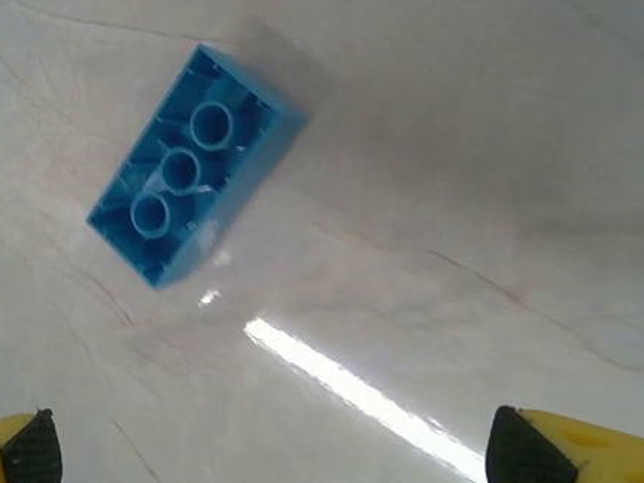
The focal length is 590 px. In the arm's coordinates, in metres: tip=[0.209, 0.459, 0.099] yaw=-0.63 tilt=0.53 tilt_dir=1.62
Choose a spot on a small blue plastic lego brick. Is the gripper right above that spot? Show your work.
Small blue plastic lego brick: pixel (197, 167)
Going straight down, the gripper lands at: (371, 326)
Error right in the picture ≈ -0.043 m
Error up in the picture ≈ 0.047 m
Picture right, in the arm's axes = (cos(yaw), sin(yaw)) = (cos(-0.63), sin(-0.63)) = (0.808, -0.589)
Picture up, in the arm's axes = (-sin(yaw), cos(yaw)) = (0.589, 0.808)
Move = error right × picture right + error up × picture up = -0.043 × (0.808, -0.589) + 0.047 × (0.589, 0.808) = (-0.007, 0.063) m
Target = tip + move = (0.209, 0.459) + (-0.007, 0.063) = (0.202, 0.522) m
Distance to move = √((-0.007)² + 0.063²) = 0.063 m
Lined up (within 0.02 m)? 0.063 ≥ 0.02, so no
